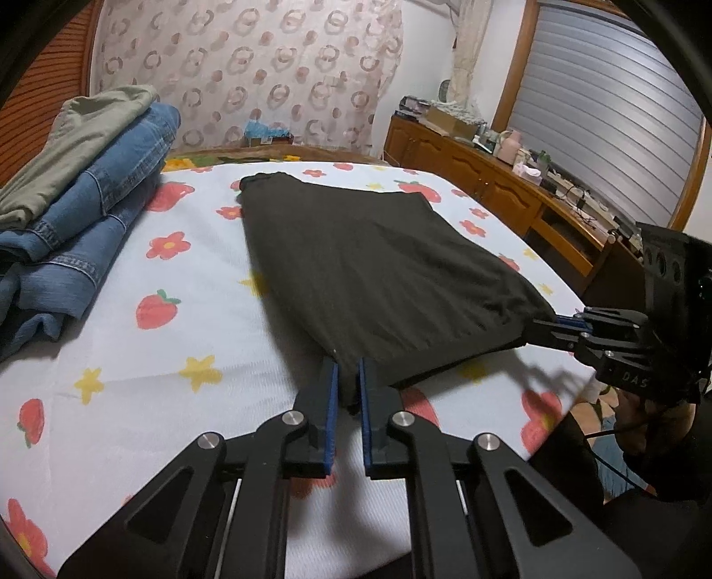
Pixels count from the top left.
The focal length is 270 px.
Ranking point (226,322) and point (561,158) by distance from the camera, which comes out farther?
Point (561,158).

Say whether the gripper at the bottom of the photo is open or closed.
Slightly open

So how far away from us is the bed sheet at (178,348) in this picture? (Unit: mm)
About 131 millimetres.

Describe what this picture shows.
Robot grippers are handling a dark piece of fabric on a white surface patterned with strawberries, flowers and stars, with a pile of folded clothes to the left and a wooden cabinet in the background.

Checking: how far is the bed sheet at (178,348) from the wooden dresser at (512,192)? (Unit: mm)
About 1457 millimetres.

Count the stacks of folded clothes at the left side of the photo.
There is one stack of folded clothes.

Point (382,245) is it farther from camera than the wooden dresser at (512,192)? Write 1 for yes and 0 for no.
0

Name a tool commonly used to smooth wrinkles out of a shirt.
A clothes iron

